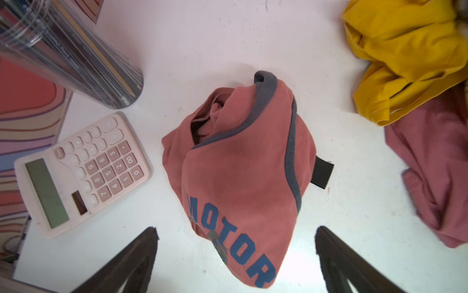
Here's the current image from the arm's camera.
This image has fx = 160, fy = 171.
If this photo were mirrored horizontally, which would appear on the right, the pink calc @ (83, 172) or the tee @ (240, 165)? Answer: the pink calc
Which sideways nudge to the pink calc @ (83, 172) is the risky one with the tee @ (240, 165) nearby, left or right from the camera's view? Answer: right
